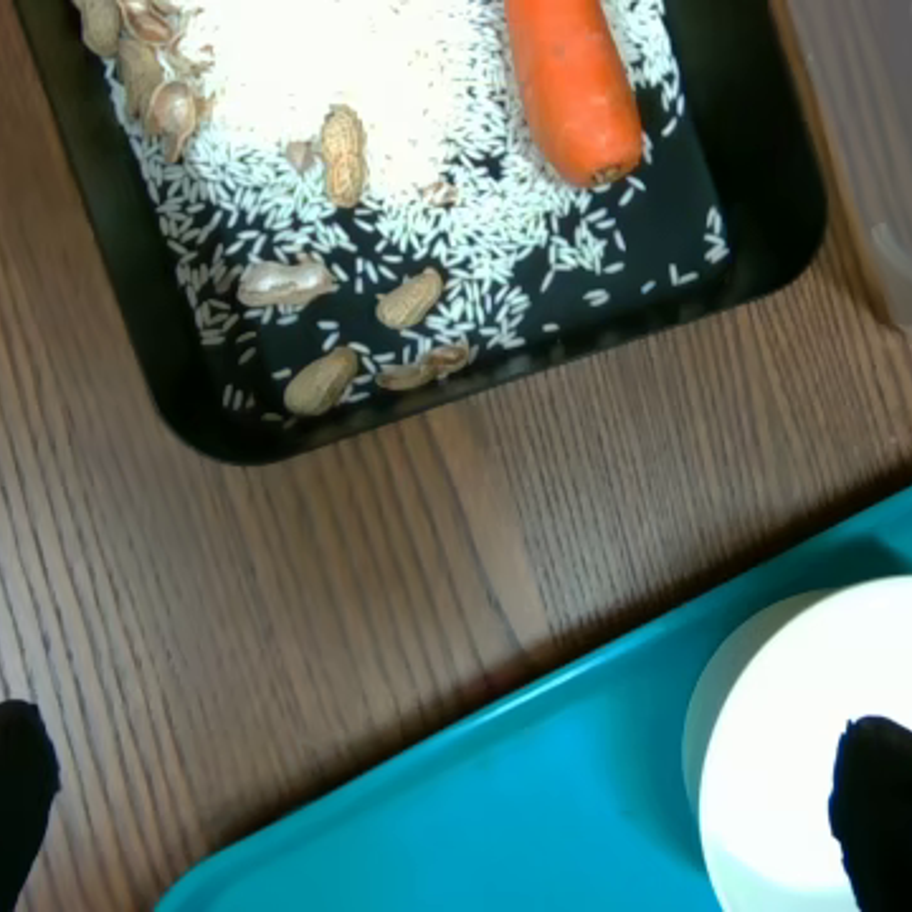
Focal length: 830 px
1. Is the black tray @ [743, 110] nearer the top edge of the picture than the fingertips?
yes
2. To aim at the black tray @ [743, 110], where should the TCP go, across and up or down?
8.7 cm right, 5.8 cm up
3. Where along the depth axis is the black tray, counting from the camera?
24.0 cm
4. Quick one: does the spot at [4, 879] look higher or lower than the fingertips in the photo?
lower
